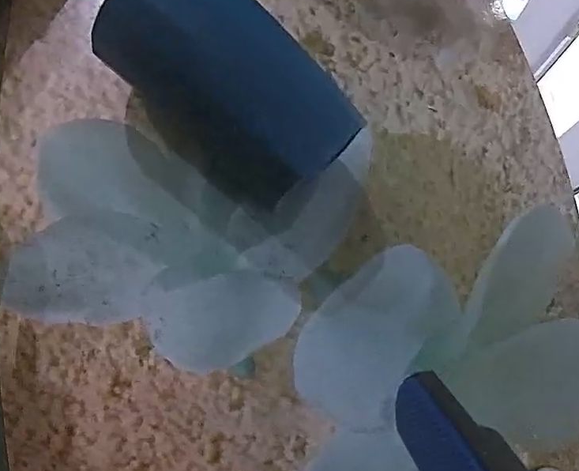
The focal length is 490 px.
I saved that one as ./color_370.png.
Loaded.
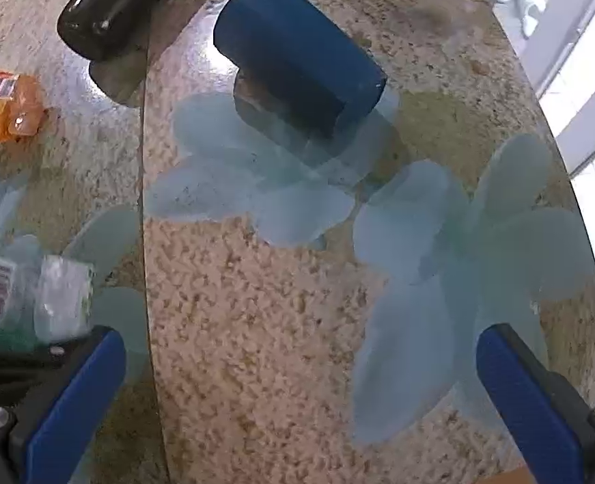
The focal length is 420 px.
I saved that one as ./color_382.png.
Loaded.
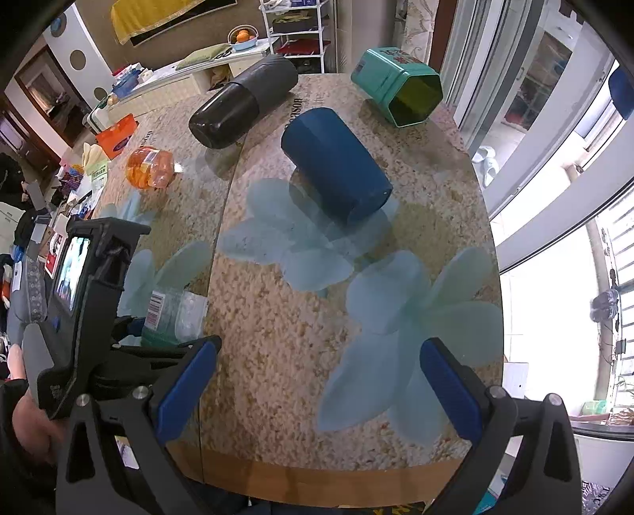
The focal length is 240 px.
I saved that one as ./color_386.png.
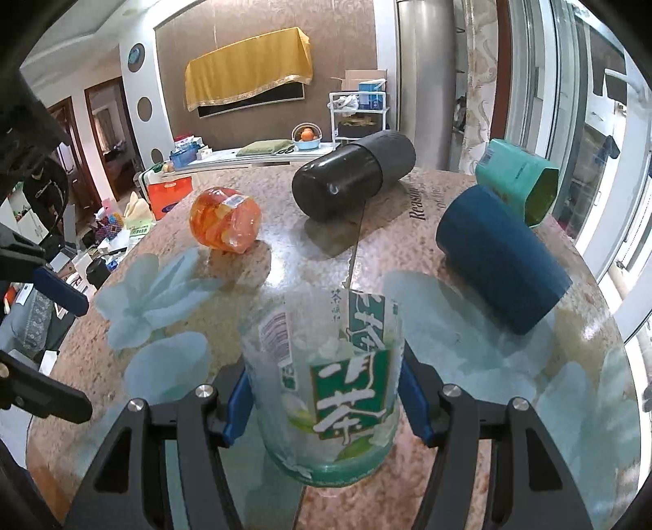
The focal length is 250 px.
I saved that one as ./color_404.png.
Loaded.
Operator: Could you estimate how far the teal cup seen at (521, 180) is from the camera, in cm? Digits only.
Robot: 21.3
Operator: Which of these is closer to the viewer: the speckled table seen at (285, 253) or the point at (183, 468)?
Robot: point at (183, 468)
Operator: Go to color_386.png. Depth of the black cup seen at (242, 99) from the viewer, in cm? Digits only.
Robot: 26.1
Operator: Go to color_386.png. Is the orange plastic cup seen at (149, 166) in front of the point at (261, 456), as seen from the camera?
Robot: no
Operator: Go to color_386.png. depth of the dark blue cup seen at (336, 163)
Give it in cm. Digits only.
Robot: 20.7
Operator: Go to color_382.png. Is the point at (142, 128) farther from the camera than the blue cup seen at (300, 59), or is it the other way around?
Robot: point at (142, 128)
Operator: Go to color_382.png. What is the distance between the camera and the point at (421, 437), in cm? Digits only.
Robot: 23.9
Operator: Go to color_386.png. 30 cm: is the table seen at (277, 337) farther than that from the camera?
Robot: no
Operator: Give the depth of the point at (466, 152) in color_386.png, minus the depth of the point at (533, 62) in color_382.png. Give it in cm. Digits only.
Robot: -47.2
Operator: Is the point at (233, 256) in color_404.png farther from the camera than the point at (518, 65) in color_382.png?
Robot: no
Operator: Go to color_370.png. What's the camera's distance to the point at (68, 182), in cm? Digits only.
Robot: 22.9
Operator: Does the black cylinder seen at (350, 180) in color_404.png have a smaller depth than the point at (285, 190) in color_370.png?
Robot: no
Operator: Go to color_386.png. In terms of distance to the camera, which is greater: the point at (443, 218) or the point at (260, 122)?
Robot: point at (260, 122)
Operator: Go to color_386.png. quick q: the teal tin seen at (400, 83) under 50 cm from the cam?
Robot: yes
